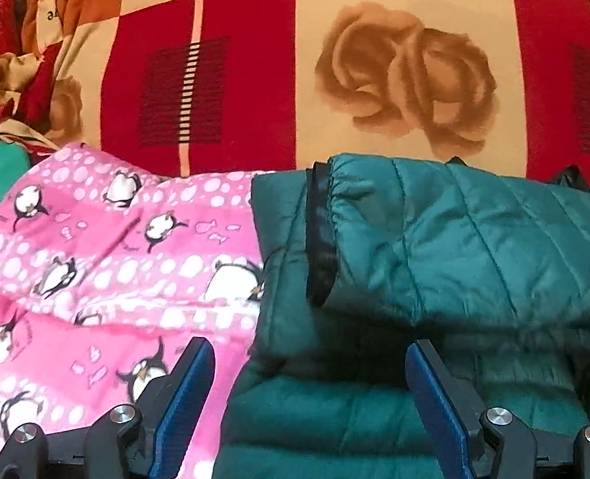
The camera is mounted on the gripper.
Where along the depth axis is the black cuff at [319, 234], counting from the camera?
About 19.3 centimeters.
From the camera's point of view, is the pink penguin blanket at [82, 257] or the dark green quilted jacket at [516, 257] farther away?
The pink penguin blanket.
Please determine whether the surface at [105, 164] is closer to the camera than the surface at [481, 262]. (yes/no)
No.
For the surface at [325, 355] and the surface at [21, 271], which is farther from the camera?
The surface at [21, 271].
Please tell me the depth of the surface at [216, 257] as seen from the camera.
About 28.3 centimeters.
